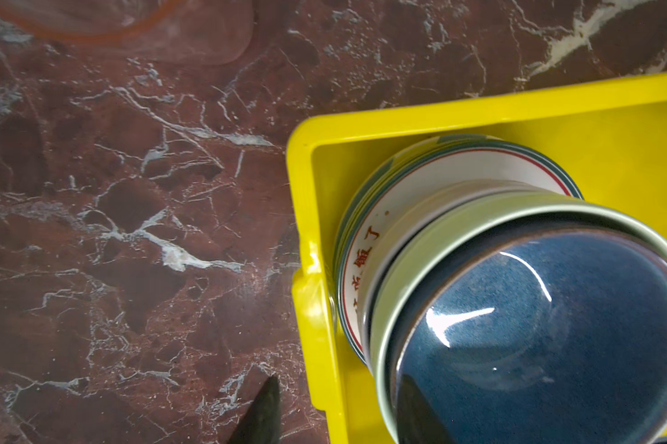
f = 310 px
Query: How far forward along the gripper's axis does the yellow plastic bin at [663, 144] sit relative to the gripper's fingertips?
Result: 7.7 in
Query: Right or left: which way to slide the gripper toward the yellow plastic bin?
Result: right
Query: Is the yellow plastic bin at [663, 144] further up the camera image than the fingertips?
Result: yes
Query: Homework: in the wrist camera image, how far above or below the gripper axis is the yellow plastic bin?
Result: up: 0.9 in
